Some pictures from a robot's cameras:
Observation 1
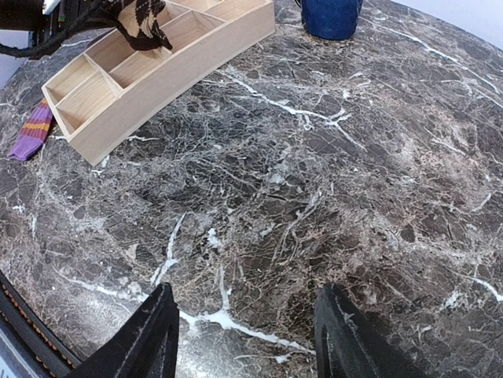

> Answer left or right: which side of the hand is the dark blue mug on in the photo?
Right
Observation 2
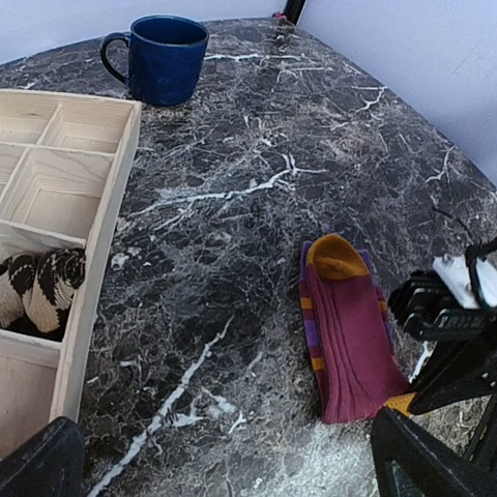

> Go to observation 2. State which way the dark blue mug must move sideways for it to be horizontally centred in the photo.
Right
